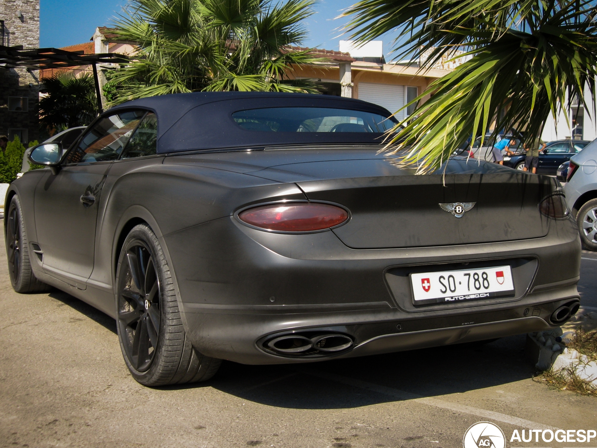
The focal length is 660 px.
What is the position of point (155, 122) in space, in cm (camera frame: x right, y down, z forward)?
(-80, -57, 368)

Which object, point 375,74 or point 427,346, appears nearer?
point 427,346

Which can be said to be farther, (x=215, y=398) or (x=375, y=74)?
(x=375, y=74)

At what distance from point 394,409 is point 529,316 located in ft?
2.40

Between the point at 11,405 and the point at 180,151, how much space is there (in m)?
1.45

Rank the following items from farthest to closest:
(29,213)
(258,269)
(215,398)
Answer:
(29,213)
(215,398)
(258,269)

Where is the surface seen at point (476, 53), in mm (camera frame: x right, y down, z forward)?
(791, -760, 2960)

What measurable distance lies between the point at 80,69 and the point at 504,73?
24249mm

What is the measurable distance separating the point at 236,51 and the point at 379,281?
9359 millimetres

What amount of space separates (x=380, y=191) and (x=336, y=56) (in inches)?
843

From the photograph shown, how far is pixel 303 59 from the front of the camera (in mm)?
11495

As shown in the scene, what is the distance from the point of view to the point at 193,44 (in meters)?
11.1

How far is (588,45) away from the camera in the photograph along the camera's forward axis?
117 inches

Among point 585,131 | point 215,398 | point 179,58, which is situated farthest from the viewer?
point 585,131

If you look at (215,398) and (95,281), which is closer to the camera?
(215,398)

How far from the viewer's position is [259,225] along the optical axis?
8.51 ft

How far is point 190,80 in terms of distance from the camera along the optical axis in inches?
443

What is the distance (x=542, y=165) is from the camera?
78.1 ft

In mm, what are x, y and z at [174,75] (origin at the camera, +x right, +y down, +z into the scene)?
(-2060, -2459, 10965)

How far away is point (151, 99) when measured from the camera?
13.1 ft

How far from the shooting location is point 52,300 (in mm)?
5188

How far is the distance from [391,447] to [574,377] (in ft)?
4.06

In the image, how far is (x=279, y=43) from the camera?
11.4 metres
